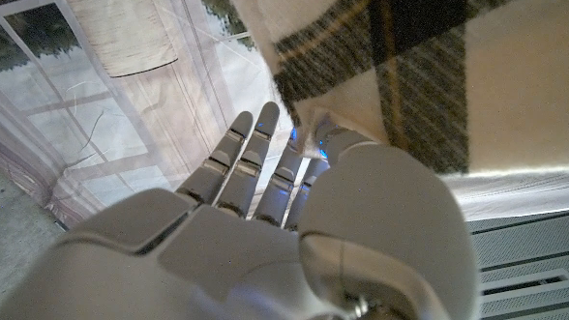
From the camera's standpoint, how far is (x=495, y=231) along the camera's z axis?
1.261 meters

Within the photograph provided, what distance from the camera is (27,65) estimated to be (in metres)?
0.336

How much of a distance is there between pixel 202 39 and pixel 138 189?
0.344 metres

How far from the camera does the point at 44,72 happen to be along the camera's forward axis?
1.125 feet

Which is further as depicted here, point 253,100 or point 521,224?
point 521,224

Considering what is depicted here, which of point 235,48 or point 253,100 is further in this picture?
point 253,100

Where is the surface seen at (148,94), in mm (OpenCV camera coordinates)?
(-233, -104, 370)

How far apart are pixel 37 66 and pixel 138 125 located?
0.498 ft

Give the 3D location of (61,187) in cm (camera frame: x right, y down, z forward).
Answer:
(-48.9, 5.5, 46.3)

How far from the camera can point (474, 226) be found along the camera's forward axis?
1293 millimetres

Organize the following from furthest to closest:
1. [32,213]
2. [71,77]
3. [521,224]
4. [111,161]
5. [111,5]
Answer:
[521,224] → [32,213] → [111,161] → [71,77] → [111,5]

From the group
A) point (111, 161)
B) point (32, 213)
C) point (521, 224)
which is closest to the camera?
point (111, 161)

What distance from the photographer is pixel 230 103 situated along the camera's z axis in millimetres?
391

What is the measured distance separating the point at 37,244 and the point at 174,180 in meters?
0.379

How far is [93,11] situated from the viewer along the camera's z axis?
303 millimetres

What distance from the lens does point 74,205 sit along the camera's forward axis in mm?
493

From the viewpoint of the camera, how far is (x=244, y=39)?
0.339m

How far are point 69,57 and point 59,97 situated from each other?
2.95 inches

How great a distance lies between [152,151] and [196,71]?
18.6 cm

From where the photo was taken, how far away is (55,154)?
42.1cm

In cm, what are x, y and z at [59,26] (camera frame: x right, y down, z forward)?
(-32.3, -17.6, 31.1)

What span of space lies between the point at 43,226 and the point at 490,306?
1.773 m

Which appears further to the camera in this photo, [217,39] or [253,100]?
[253,100]
